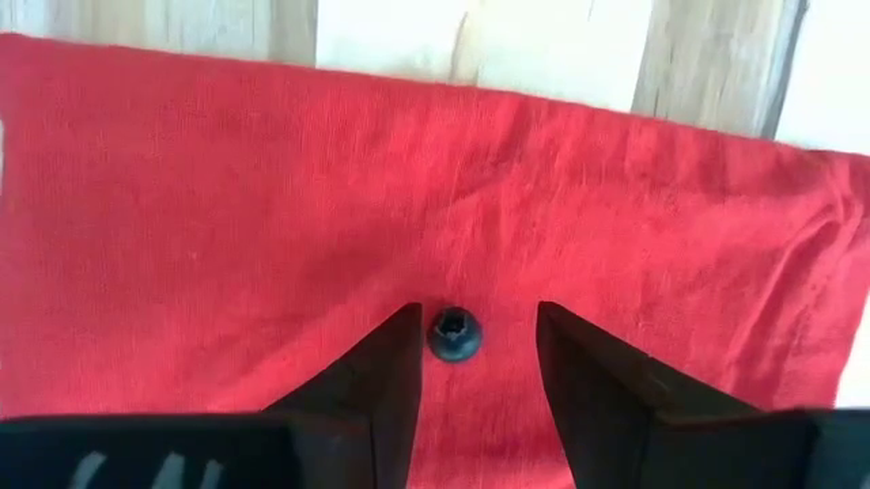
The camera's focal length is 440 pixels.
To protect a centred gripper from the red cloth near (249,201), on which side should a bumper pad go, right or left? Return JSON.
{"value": "left"}
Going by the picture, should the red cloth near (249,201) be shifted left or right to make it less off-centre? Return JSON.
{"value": "right"}
